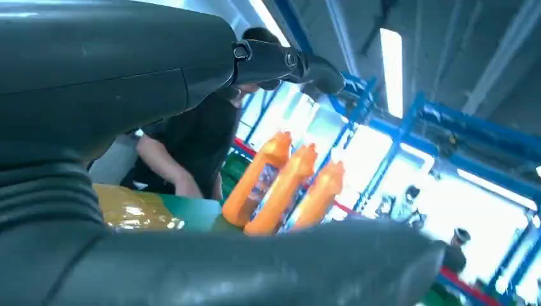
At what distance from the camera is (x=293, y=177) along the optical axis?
0.546 meters
